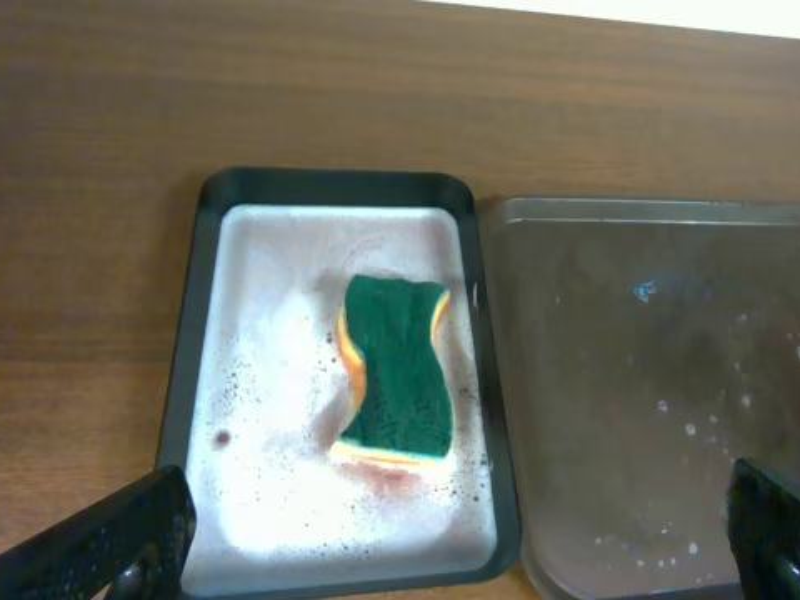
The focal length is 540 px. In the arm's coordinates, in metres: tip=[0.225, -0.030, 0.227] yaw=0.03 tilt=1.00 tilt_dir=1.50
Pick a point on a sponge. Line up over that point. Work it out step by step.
Sponge: at (400, 430)
Spot straight below the gripper: (393, 580)
Offset right in the picture ≈ -0.003 m
Offset up in the picture ≈ 0.073 m
Picture right, in the arm's axes = (cos(yaw), sin(yaw)) = (cos(0.03), sin(0.03)) = (1.000, 0.030)
Picture up, in the arm's axes = (-sin(yaw), cos(yaw)) = (-0.030, 1.000)
Move = offset right · picture right + offset up · picture up = -0.003 · (1.000, 0.030) + 0.073 · (-0.030, 1.000) = (-0.005, 0.073) m
New position = tip + move = (0.225, -0.030) + (-0.005, 0.073) = (0.220, 0.043) m
Length of the move = √((-0.005)² + 0.073²) = 0.073 m
Lined up to begin with (within 0.02 m)? 0.073 ≥ 0.02, so no
